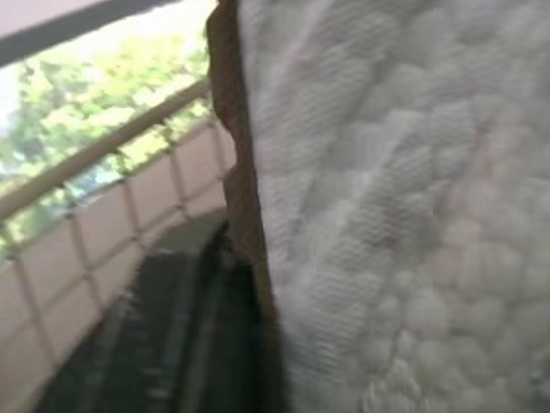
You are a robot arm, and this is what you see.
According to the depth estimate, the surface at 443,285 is 6 cm from the camera.
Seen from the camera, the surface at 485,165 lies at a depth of 6 cm.
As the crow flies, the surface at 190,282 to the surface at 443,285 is 2 cm.
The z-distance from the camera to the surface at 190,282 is 7 cm.
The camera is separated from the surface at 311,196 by 6 cm.
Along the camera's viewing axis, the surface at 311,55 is 6 cm out.
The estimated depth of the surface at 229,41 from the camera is 6 cm.
